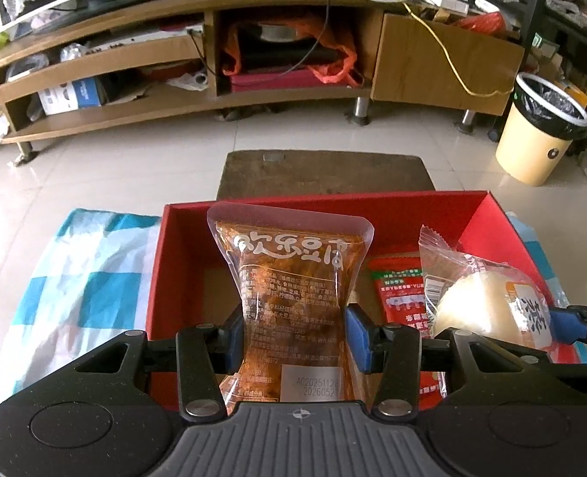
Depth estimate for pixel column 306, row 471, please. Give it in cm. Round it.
4cm.
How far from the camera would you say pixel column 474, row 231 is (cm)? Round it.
28cm.
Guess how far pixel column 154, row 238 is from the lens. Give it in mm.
293mm.
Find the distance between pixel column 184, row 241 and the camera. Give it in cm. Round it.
25cm.
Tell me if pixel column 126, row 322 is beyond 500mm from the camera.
No.
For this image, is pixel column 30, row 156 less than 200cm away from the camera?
Yes.
